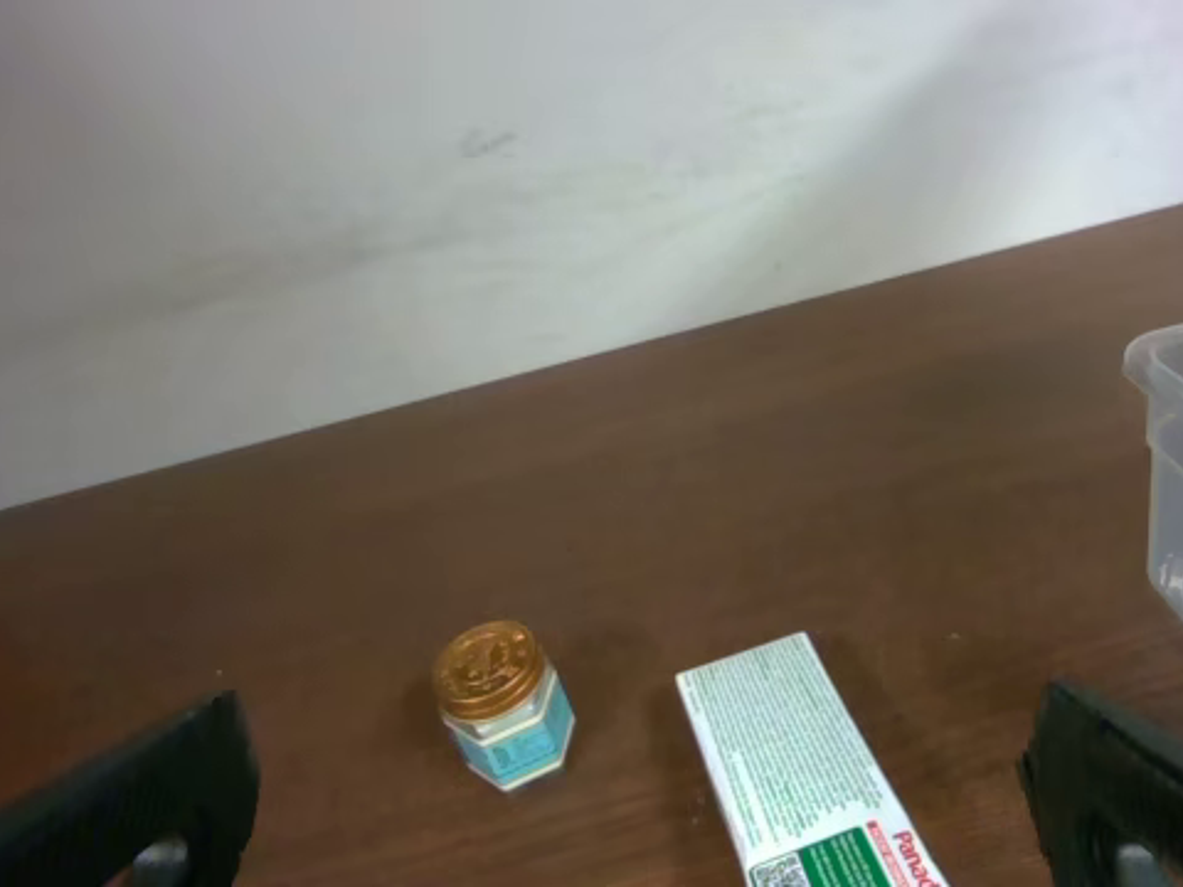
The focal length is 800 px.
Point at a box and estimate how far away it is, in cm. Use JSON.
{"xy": [824, 834], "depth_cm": 22.1}
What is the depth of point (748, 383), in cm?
52.6
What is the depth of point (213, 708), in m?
0.088
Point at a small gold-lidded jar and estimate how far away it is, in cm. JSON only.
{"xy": [494, 678], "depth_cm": 27.9}
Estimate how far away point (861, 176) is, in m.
0.575
